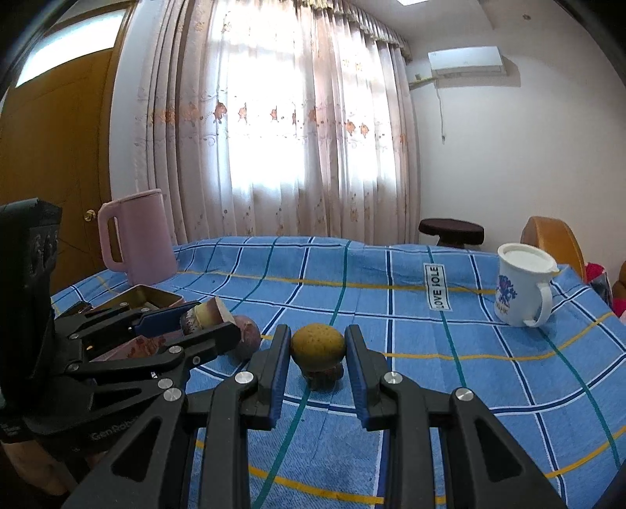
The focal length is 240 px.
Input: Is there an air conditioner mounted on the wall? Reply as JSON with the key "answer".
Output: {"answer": "yes"}
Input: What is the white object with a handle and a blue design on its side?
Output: A mug
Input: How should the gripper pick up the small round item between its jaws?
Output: Gently, with a light squeeze
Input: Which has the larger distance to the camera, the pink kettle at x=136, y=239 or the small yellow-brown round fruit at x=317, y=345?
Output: The pink kettle, I'd say.
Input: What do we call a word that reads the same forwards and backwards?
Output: A word that reads the same both ways is called a palindrome.
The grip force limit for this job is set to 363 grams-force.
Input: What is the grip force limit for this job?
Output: 363 grams-force
